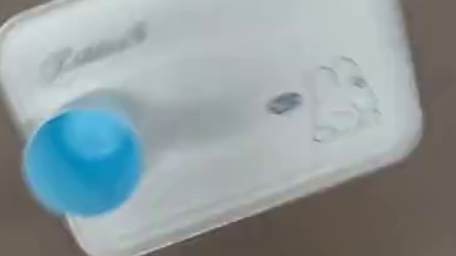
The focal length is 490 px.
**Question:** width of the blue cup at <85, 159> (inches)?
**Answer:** 3.1 inches.

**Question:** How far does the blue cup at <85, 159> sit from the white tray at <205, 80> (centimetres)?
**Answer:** 11.5 centimetres.

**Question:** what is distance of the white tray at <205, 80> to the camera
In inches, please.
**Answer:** 15.4 inches.

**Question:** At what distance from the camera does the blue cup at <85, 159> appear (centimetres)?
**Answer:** 38.5 centimetres.

